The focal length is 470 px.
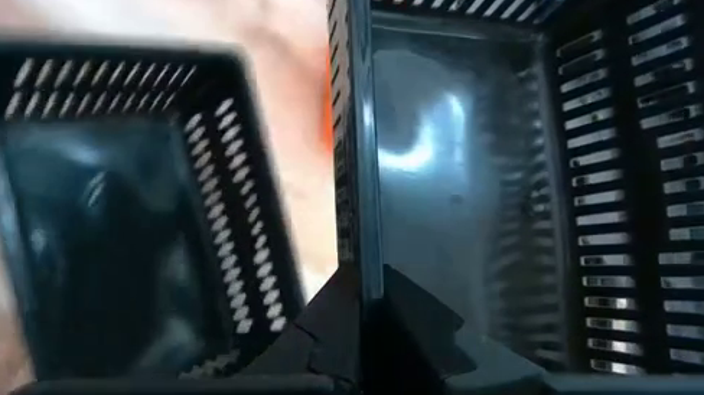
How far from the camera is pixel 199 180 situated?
24.9 centimetres

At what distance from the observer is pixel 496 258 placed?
0.571ft

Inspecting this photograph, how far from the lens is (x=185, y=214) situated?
0.25m

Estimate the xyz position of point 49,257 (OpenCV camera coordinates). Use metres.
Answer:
(-0.136, 0.027, 0.200)

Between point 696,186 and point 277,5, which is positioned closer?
point 696,186

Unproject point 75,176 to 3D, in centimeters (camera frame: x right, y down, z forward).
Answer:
(-13.3, -1.0, 21.4)

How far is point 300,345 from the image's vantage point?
0.07 meters

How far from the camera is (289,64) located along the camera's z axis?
0.34m

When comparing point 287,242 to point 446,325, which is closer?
point 446,325

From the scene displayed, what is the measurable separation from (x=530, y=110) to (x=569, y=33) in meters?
0.03

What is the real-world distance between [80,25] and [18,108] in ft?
0.21

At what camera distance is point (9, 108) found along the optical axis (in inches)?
7.43

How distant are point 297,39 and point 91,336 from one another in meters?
0.25

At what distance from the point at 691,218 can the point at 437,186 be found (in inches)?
3.06

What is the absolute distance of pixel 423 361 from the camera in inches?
2.58

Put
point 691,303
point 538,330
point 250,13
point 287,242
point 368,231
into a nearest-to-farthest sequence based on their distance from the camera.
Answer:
point 368,231 < point 691,303 < point 538,330 < point 287,242 < point 250,13

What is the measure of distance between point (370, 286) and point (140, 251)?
0.589 feet

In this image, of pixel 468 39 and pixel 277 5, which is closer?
pixel 468 39

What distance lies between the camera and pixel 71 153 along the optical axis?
214mm

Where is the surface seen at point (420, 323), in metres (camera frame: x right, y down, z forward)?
(0.011, 0.020, 0.075)

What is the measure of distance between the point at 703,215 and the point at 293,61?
26.7cm

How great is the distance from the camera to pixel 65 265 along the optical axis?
20.4cm

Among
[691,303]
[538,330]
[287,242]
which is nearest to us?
[691,303]
